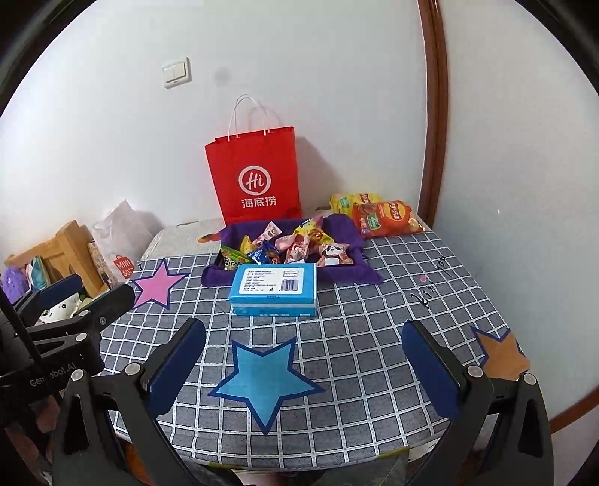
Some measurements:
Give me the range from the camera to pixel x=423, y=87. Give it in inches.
20.8 in or so.
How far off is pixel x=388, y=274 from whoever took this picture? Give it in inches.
18.9 in or so.
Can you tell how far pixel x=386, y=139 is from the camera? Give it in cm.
Roughly 64.5 cm.
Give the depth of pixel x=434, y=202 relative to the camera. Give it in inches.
29.1 in from the camera.
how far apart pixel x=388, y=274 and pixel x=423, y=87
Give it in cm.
~63.0 cm
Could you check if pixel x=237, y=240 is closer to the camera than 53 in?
Yep
